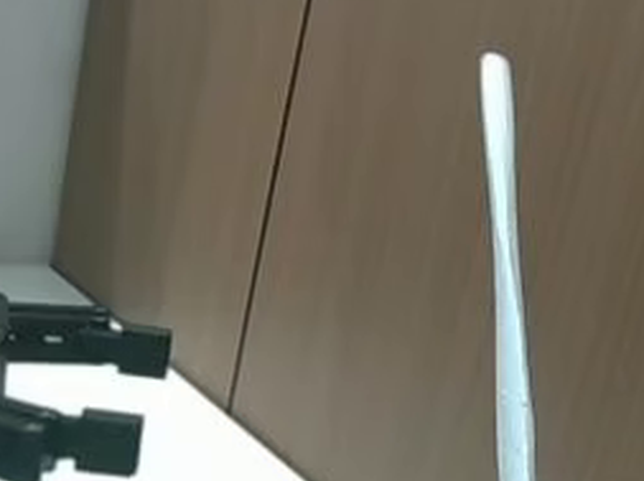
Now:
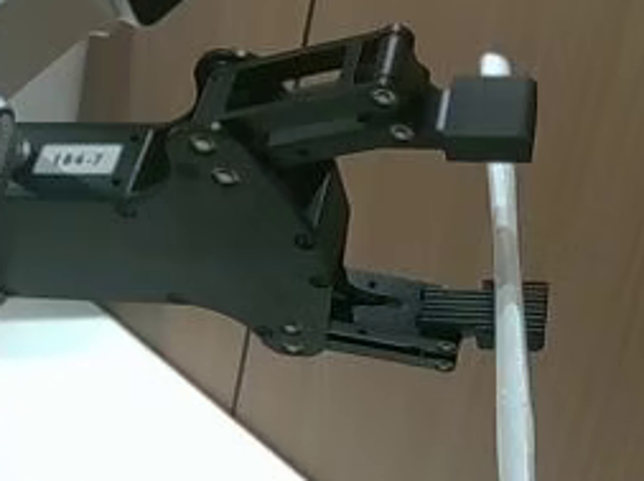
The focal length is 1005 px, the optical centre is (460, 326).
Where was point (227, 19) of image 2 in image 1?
[222, 8]
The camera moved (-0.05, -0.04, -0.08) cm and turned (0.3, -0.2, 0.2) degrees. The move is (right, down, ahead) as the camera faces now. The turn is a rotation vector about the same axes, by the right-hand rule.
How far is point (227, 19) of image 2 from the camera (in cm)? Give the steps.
Match in image 1: (222, 8)
Lens distortion: small
Without the rotation = (222, 8) rotated by (-0.3, 0.2, -0.2) degrees = (225, 15)
Disparity in y = 15 − 19 = -4 px, too small to triangulate
Depth ≈ 75.1 cm
